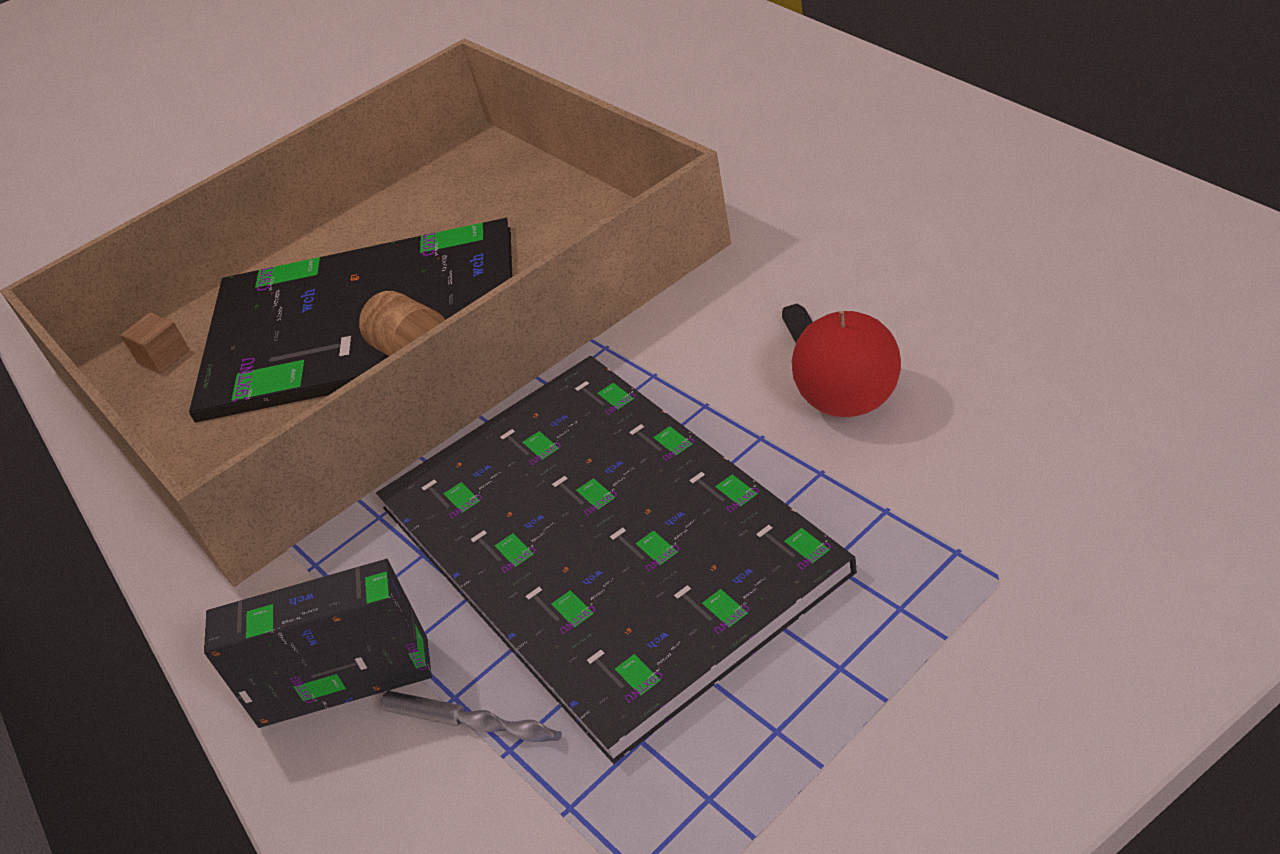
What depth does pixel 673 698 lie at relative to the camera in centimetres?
58.7

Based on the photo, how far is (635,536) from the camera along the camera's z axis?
663mm

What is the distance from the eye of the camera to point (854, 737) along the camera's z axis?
571mm

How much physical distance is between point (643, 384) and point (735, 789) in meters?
0.286

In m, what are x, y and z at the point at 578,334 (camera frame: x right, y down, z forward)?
(-0.040, -0.060, 0.801)

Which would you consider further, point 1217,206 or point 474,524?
point 1217,206

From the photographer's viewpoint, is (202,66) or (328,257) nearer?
(328,257)

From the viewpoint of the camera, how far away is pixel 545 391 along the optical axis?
2.496ft

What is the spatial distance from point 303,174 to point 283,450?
339 mm

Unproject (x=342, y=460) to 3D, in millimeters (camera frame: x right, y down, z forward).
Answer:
(-174, 20, 720)

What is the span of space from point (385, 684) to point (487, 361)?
21.8 cm

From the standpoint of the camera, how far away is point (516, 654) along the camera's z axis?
0.638m

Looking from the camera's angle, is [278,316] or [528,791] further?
[278,316]

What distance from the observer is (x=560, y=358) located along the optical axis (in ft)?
2.627

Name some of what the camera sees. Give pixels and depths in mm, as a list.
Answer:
- block (155, 342): 854 mm
- cylinder (395, 321): 770 mm

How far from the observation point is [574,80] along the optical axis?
106.9cm

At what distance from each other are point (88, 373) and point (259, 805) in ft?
1.360

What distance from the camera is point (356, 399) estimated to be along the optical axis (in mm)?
707
